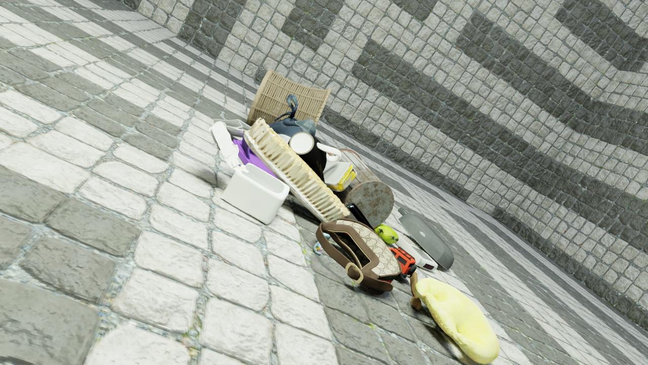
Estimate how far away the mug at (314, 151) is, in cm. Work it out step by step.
Edge pixels: (288, 142), (323, 176)
Real size across the line of sight ≈ 10.3 cm
Size in pixels = √((323 - 288)² + (176 - 142)²) = 49 px
Focal length ≈ 460 px
Distance from the camera = focal length · real size / size in pixels = 460 · 10.3 / 49 = 96.7 cm
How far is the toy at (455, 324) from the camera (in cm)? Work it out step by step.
Edge pixels: (411, 276), (498, 356)
Real size across the line of sight ≈ 19.4 cm
Size in pixels = √((498 - 411)² + (356 - 276)²) = 118 px
Distance from the camera = focal length · real size / size in pixels = 460 · 19.4 / 118 = 75.6 cm
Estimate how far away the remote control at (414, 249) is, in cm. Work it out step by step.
Edge pixels: (397, 231), (437, 268)
Real size across the line of sight ≈ 12.9 cm
Size in pixels = √((437 - 397)² + (268 - 231)²) = 54 px
Distance from the camera = focal length · real size / size in pixels = 460 · 12.9 / 54 = 109.9 cm
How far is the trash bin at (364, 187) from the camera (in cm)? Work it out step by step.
Edge pixels: (339, 148), (393, 205)
Real size across the line of sight ≈ 18.7 cm
Size in pixels = √((393 - 339)² + (205 - 148)²) = 79 px
Distance from the camera = focal length · real size / size in pixels = 460 · 18.7 / 79 = 108.9 cm
